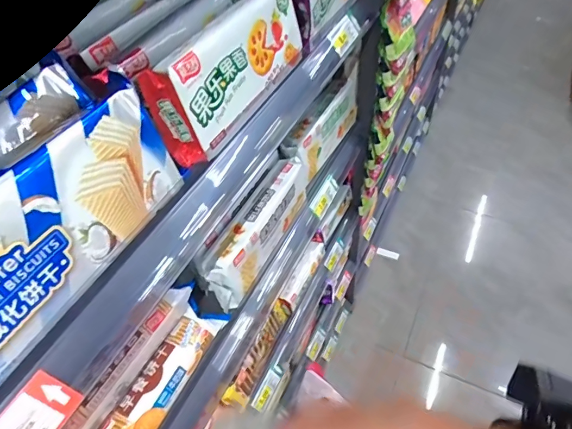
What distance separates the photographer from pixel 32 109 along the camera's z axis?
325 mm

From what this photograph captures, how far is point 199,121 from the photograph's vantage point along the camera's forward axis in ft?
1.269

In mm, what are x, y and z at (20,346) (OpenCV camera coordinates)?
(-177, 89, 285)

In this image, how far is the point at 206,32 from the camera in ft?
1.286

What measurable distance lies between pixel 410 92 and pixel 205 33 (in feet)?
3.318

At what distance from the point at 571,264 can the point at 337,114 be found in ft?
4.161

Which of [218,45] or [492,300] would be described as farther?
[492,300]

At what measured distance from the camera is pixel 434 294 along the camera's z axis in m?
1.472

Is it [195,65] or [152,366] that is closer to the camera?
[195,65]

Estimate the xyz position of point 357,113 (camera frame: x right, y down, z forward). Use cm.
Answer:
(14.1, -19.8, 78.7)

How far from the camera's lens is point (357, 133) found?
0.800m

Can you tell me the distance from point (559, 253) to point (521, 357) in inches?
16.07

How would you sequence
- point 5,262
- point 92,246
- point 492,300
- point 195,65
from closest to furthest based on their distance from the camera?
point 5,262
point 92,246
point 195,65
point 492,300

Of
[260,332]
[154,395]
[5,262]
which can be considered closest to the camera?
[5,262]

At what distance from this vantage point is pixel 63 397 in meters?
0.299

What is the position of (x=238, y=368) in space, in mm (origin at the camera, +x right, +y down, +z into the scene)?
(-83, 271, 726)

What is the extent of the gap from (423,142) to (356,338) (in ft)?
2.758

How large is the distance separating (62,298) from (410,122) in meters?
1.311

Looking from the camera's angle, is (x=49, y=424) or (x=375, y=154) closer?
(x=49, y=424)

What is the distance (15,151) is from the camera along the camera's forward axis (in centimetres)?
31.3

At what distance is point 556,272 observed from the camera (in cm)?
150.2

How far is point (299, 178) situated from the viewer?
0.652 meters

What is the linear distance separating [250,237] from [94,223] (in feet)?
0.869
